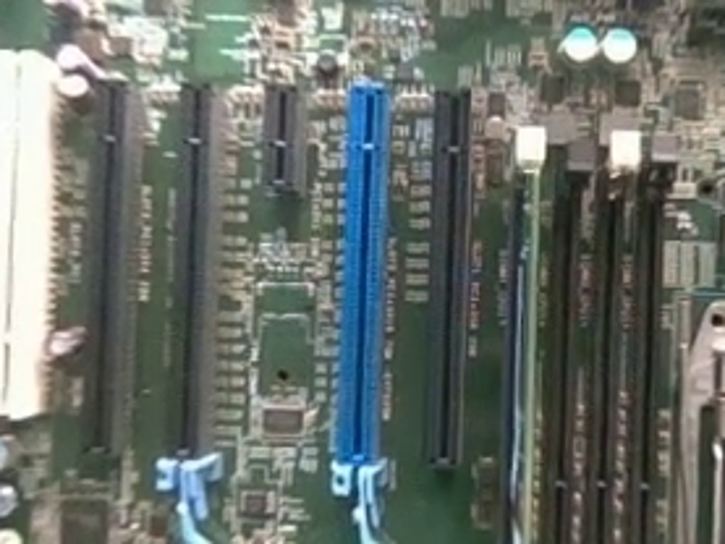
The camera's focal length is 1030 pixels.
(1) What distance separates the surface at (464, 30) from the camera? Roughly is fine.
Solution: 26 cm.
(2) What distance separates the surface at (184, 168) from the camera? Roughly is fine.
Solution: 25 cm.
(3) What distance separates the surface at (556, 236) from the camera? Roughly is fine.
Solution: 25 cm.
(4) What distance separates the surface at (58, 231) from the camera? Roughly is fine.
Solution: 27 cm.
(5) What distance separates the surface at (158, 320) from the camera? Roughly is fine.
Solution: 26 cm.
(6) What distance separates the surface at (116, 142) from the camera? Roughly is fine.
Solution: 26 cm.
